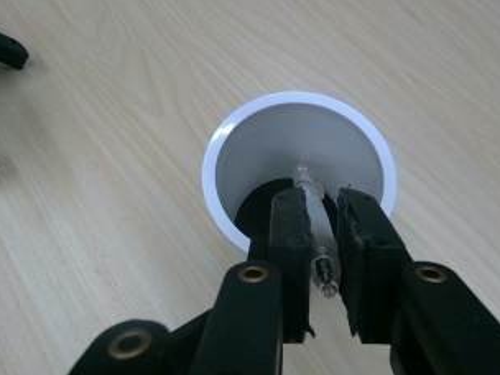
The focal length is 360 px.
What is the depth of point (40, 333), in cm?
21.1
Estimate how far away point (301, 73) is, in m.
0.300
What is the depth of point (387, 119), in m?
0.288
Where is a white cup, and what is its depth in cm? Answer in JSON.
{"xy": [293, 129], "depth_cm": 19.4}
